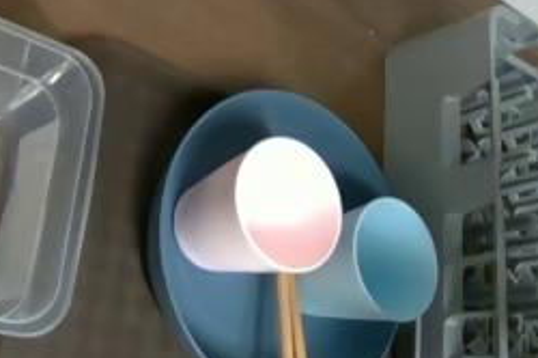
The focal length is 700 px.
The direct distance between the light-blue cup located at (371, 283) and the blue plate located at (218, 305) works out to 10 cm.
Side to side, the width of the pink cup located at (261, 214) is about 10 cm.
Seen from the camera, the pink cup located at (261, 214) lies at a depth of 39 cm.
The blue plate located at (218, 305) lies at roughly 45 cm from the camera.
